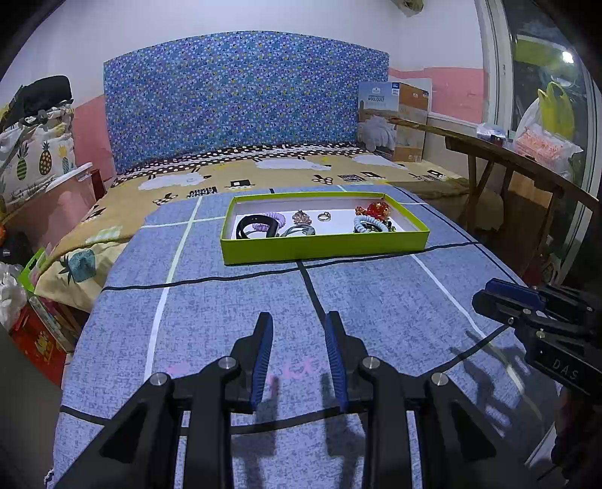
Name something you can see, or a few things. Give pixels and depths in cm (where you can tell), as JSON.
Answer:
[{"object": "cloth-covered table", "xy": [226, 309], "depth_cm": 21.1}, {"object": "brooch", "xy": [301, 217], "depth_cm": 36.5}, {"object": "light-blue coil tie", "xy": [367, 224]}, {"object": "lime-green shallow box", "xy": [324, 246], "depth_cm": 27.0}, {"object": "yellow sheep-print sheet", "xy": [286, 172], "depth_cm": 89.6}, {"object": "ring", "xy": [324, 216]}]

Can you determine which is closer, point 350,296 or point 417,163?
point 350,296

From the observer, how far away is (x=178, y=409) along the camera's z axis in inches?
2.46

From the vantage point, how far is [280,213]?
389 millimetres

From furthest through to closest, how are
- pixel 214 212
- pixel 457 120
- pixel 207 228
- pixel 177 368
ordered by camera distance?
pixel 457 120 → pixel 214 212 → pixel 207 228 → pixel 177 368

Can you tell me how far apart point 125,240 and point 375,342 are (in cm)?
57.6

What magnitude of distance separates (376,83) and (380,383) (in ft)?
5.275

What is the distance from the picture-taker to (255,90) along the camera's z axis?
1127mm

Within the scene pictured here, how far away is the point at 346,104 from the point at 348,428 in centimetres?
172.7

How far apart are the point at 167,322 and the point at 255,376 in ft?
0.520

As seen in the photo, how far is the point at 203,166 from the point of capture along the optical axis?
3.419 feet

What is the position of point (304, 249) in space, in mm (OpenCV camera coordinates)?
(8, -11, 269)

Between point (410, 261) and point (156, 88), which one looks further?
point (156, 88)

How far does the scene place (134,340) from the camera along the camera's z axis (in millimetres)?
166

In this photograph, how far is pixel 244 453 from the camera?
0.341ft

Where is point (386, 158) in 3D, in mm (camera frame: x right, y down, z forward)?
(557, -627, 1272)

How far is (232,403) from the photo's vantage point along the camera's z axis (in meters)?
0.063

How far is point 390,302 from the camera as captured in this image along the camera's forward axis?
0.728 ft
